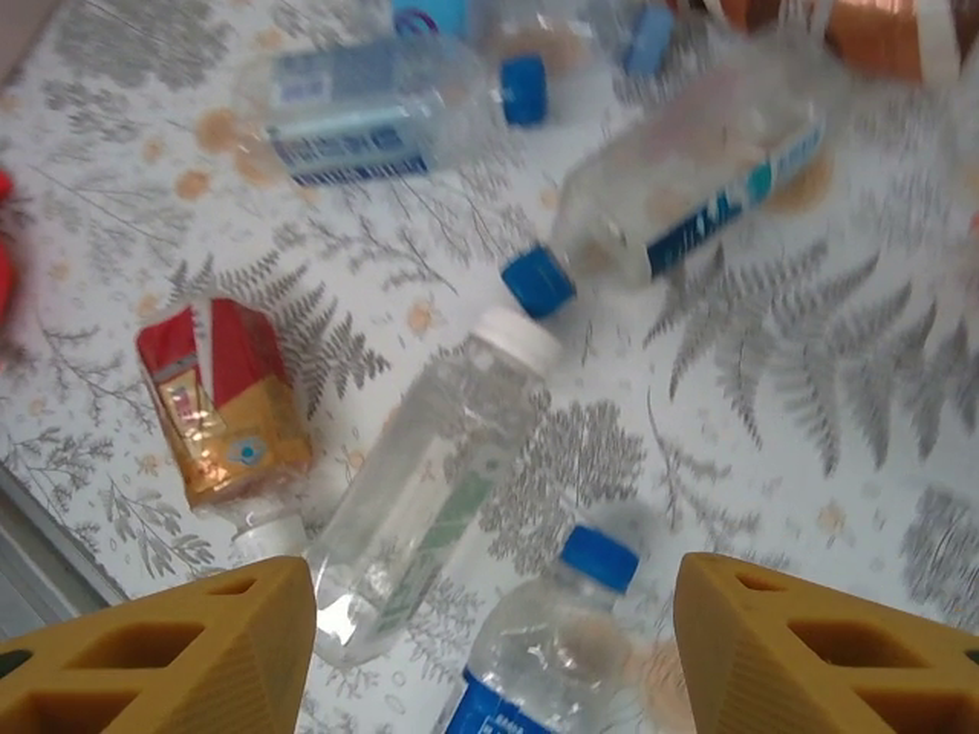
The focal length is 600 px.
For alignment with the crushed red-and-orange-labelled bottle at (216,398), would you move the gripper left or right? left
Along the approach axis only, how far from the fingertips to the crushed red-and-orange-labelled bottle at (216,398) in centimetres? approximately 17.2 cm
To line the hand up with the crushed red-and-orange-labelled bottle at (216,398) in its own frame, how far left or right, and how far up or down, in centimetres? left 12.7 cm; down 6.3 cm
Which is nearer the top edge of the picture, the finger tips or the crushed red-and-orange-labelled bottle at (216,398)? the crushed red-and-orange-labelled bottle at (216,398)
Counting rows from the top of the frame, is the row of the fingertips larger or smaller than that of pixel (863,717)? smaller
